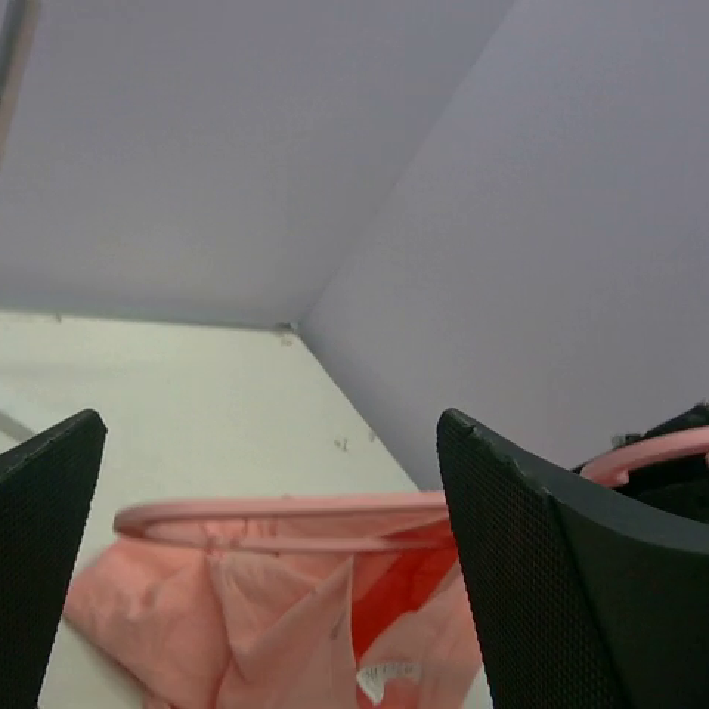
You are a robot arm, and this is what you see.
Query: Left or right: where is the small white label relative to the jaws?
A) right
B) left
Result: A)
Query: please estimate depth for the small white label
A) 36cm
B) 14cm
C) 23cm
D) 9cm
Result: A)
